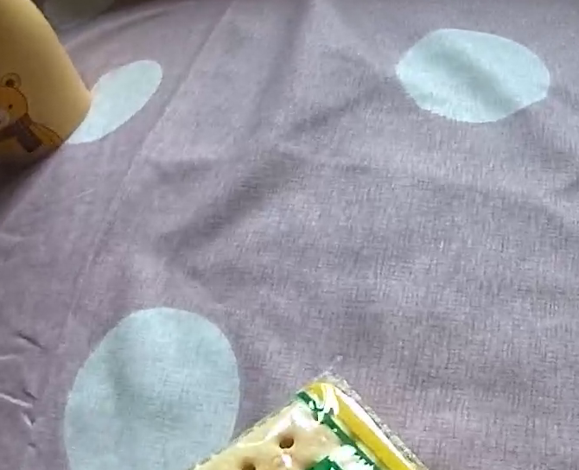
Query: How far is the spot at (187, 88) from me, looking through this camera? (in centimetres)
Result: 26.2 cm
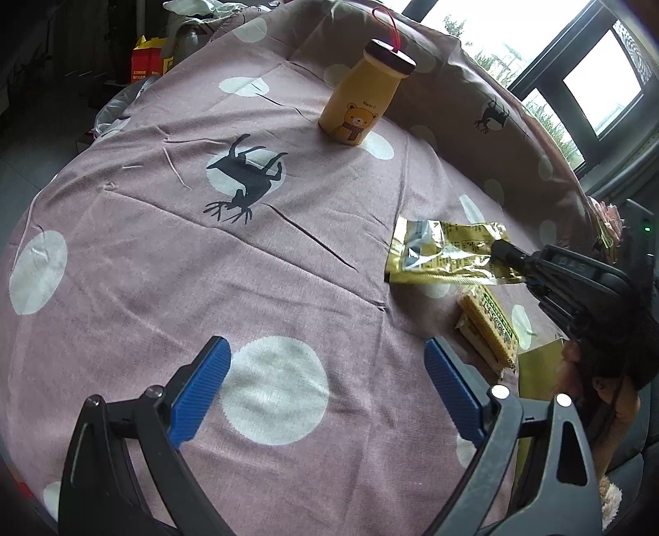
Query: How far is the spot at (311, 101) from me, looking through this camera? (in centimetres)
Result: 30.1 cm
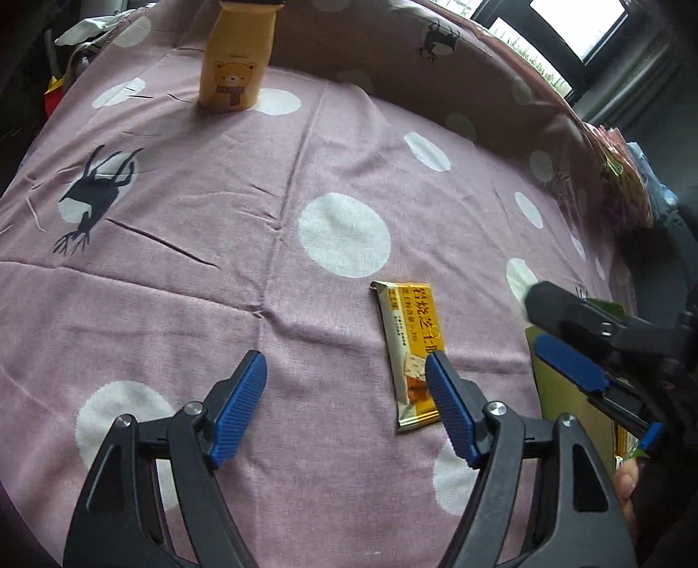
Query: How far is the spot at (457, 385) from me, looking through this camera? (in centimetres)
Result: 8.9 cm
